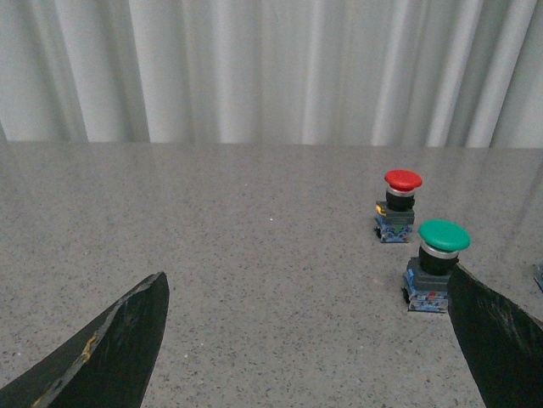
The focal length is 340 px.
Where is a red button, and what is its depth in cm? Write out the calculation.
Position in the image: (402, 180)
Endpoints: (384, 177), (422, 183)
Span in pixels = √((422 - 384)² + (183 - 177)²) = 38 px
True span ≈ 3.8 cm
Distance from the camera = focal length · true span / span in pixels = 340 · 3.8 / 38 = 34.0 cm
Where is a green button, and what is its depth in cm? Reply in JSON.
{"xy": [442, 234], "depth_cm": 26.9}
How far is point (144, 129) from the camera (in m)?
0.691
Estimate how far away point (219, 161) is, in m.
0.600
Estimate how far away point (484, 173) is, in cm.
55.9
